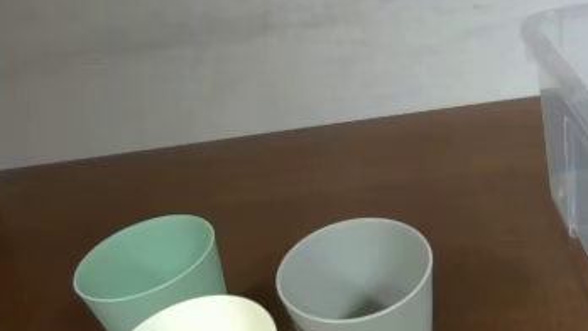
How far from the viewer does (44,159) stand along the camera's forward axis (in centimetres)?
74.3

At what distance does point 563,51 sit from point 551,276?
16.1cm

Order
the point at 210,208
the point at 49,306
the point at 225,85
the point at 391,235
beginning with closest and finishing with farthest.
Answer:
1. the point at 391,235
2. the point at 49,306
3. the point at 210,208
4. the point at 225,85

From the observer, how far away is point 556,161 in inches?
14.60

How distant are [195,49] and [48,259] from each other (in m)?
0.269

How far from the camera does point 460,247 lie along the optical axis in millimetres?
388

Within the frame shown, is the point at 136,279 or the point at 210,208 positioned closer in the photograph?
the point at 136,279

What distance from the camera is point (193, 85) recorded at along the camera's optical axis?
65.9cm

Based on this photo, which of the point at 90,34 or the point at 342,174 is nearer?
the point at 342,174

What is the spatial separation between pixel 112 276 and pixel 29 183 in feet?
1.357

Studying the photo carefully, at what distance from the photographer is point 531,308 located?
31.7cm

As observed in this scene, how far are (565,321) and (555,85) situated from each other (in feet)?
0.457

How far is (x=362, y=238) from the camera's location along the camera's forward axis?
297 millimetres

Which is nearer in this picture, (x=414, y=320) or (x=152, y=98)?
(x=414, y=320)

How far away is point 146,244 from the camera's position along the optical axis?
352 millimetres

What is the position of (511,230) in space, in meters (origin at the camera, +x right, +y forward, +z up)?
(0.161, 0.389, -0.048)

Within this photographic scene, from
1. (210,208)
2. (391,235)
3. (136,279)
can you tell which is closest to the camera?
(391,235)

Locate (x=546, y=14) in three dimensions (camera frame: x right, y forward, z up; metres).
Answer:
(0.178, 0.370, 0.107)

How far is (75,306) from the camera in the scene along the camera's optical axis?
443 mm

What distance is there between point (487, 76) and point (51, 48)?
1.625ft

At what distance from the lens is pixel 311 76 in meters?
0.627

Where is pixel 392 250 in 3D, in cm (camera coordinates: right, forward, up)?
(5.4, 29.1, -4.6)

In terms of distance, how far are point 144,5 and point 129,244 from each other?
362 mm
